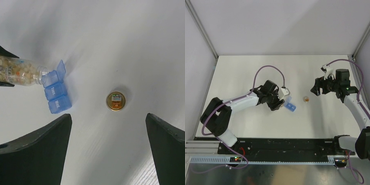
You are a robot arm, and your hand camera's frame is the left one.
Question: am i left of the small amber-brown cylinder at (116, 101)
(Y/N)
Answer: Y

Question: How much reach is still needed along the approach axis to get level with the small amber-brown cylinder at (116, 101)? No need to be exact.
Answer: 11 cm

